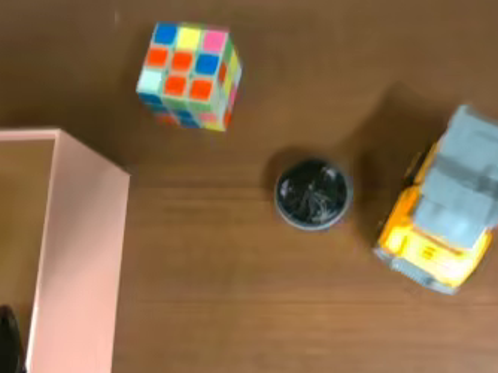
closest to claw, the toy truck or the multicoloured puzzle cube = toy truck
